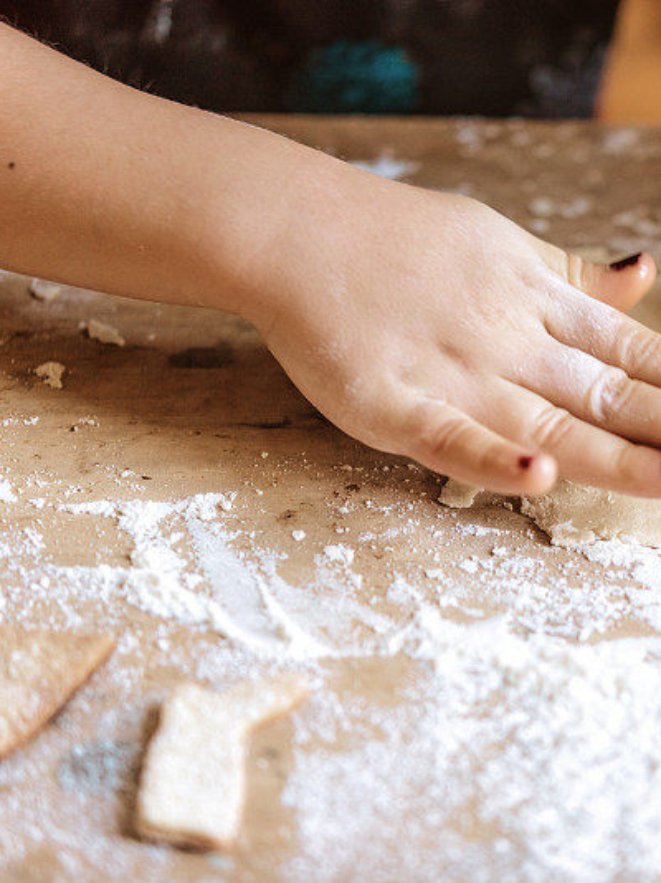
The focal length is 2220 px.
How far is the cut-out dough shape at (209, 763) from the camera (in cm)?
46.6
